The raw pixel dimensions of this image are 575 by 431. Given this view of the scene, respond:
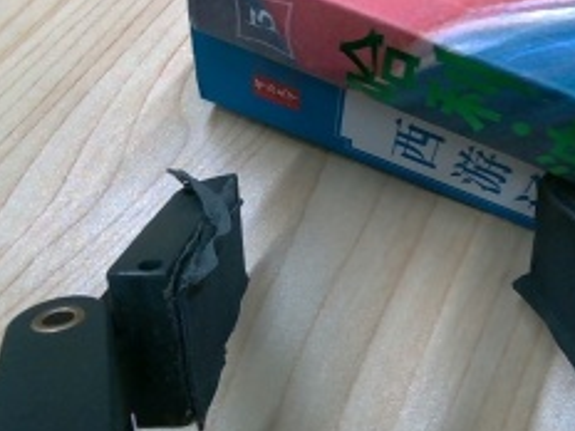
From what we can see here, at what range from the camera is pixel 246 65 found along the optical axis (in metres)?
0.109

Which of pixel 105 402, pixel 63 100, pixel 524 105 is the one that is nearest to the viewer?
pixel 105 402

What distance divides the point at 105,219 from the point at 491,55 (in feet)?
0.270

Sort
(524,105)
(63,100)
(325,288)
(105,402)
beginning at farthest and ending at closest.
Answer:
1. (63,100)
2. (325,288)
3. (524,105)
4. (105,402)

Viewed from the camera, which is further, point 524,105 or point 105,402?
point 524,105

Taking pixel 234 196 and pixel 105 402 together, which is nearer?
pixel 105 402

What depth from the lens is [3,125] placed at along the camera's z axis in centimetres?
13.0

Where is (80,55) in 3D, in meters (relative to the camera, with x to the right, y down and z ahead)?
(-0.050, -0.039, 0.140)

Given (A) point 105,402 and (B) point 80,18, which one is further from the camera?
(B) point 80,18

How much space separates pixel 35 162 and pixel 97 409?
84mm

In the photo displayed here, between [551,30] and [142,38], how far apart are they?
10.1 centimetres

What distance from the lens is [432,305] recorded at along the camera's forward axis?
103 millimetres

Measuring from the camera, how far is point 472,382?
0.095m

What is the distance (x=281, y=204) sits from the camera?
116 mm

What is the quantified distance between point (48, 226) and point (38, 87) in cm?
3.9

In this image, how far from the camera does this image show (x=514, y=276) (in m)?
0.104

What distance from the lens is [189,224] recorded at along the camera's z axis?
0.266 ft

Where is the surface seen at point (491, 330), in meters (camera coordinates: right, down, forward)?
(0.040, 0.022, 0.099)

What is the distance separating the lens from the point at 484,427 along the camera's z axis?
0.091 meters

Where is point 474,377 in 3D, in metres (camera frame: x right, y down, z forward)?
(0.035, 0.030, 0.095)

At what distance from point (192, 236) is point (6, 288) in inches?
2.11

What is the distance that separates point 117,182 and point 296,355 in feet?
0.179

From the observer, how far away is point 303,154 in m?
0.121
